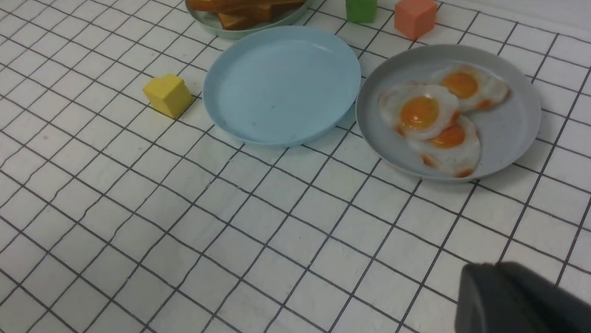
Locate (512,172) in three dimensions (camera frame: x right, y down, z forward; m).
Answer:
(0.213, 0.006, 0.466)

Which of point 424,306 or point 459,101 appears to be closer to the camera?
point 424,306

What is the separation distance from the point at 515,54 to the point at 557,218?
0.215 m

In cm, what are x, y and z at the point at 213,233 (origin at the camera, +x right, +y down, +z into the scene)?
(-8.2, 6.7, 47.6)

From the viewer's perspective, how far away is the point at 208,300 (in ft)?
1.433

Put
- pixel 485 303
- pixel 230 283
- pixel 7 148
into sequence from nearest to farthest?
pixel 485 303
pixel 230 283
pixel 7 148

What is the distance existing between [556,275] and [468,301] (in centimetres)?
36.6

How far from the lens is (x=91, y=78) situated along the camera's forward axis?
0.640 meters

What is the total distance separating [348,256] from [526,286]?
351 mm

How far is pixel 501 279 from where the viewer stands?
0.098 m

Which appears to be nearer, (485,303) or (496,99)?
(485,303)

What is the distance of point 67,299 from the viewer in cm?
45.9

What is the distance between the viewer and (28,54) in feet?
2.266

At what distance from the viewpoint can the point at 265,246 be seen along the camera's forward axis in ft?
1.508

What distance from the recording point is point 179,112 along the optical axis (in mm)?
575

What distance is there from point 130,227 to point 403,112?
12.30 inches

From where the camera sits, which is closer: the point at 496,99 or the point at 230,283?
the point at 230,283

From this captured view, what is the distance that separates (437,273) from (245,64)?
0.345 metres

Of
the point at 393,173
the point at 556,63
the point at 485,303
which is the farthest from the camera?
the point at 556,63

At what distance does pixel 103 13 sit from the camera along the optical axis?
72.1 centimetres

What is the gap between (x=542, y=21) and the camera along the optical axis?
1.895 ft

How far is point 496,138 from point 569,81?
117mm

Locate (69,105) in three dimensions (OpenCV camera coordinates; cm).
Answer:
(-28.7, -7.7, 61.6)
